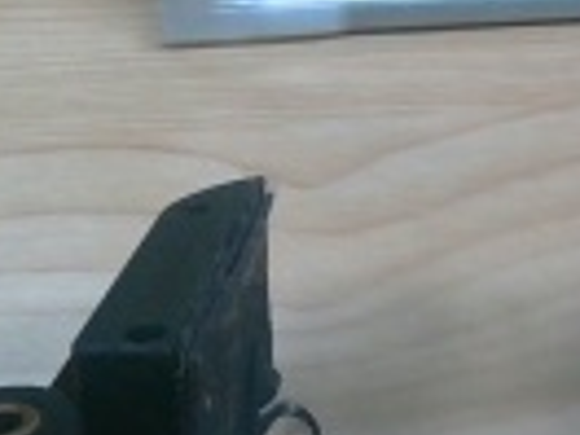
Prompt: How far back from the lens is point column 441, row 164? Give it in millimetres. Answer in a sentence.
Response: The distance between the lens and point column 441, row 164 is 180 millimetres.

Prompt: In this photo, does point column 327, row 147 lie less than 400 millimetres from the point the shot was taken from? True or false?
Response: true

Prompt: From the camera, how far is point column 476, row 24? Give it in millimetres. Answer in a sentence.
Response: The distance from the camera to point column 476, row 24 is 201 millimetres.

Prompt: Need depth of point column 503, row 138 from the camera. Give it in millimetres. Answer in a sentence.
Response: The camera sees point column 503, row 138 at a depth of 184 millimetres.

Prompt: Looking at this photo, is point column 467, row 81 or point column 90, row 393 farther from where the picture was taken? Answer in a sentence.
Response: In this photo, of point column 467, row 81 and point column 90, row 393, the more distant one is point column 467, row 81.

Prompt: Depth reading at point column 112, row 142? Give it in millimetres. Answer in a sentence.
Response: Along the camera's viewing axis, point column 112, row 142 is 180 millimetres out.

